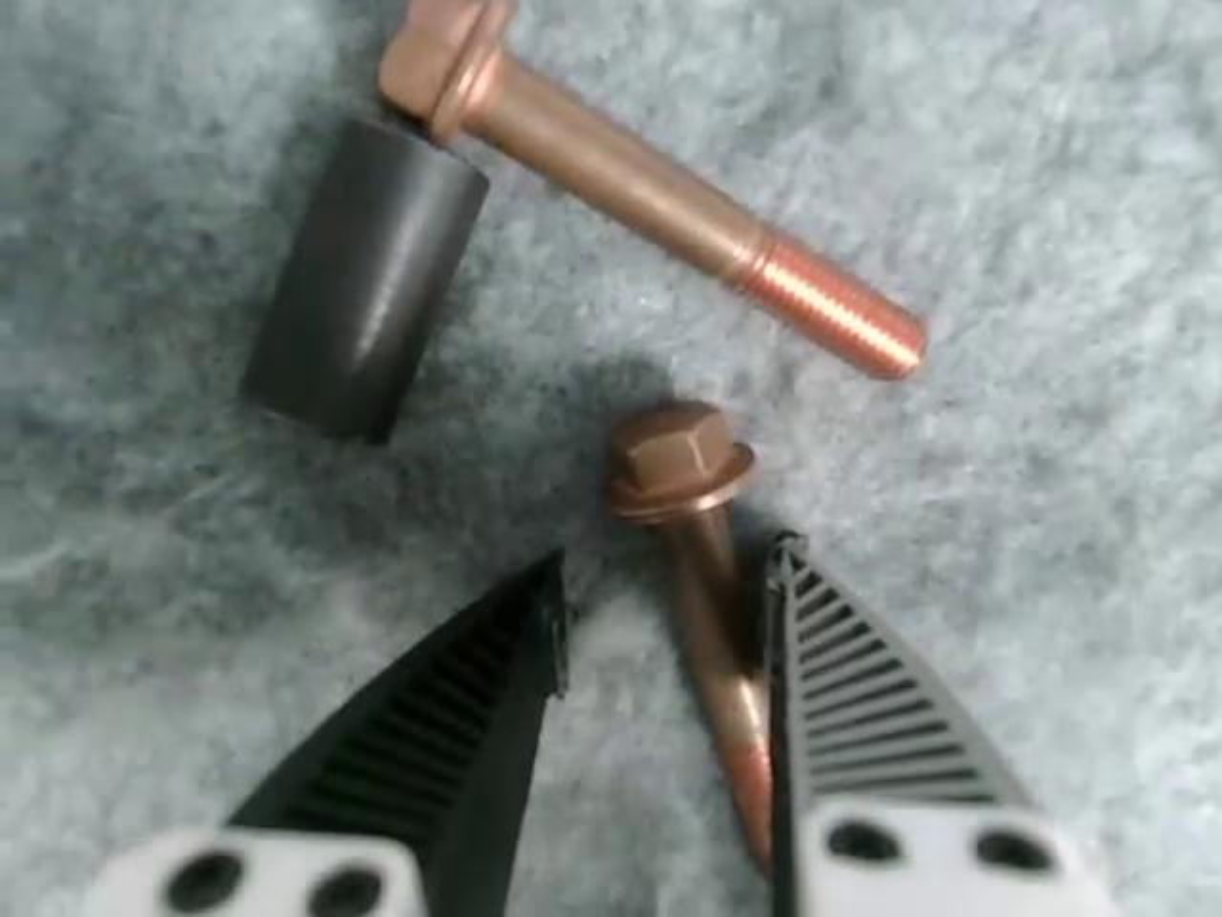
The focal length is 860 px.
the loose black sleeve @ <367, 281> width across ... 1.8cm
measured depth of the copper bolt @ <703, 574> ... 11.3cm
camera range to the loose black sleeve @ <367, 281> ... 9.6cm
